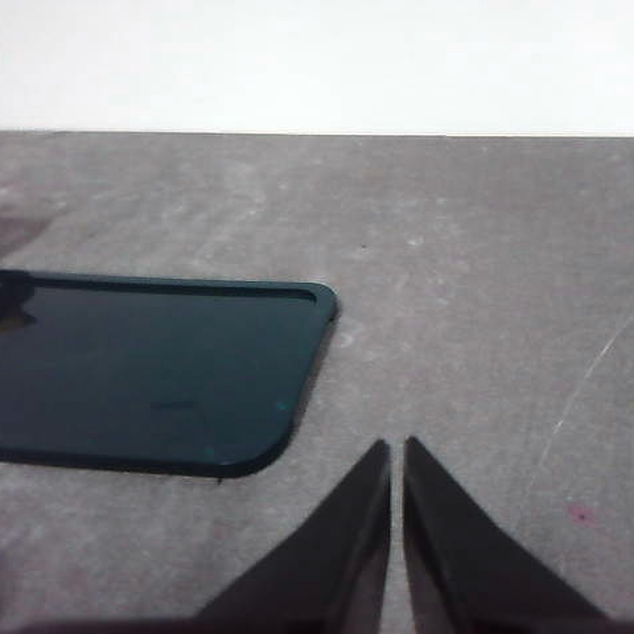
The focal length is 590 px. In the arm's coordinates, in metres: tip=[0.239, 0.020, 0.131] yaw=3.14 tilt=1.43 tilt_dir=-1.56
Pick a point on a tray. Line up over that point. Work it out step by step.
Tray: pixel (134, 371)
Going straight down, the gripper lands: below the picture
Gap right in the picture ≈ -0.153 m
Gap up in the picture ≈ 0.182 m
Picture right, in the arm's axes = (cos(yaw), sin(yaw)) = (cos(3.14), sin(3.14)) = (-1.000, 0.002)
Picture up, in the arm's axes = (-sin(yaw), cos(yaw)) = (-0.002, -1.000)
Move = gap right · picture right + gap up · picture up = -0.153 · (-1.000, 0.002) + 0.182 · (-0.002, -1.000) = (0.153, -0.182) m
Target = tip + move = (0.239, 0.020) + (0.153, -0.182) = (0.392, -0.162) m
Distance to move = √(0.153² + (-0.182)²) = 0.238 m
Lined up before the move (within 0.02 m)? 0.238 ≥ 0.02, so no
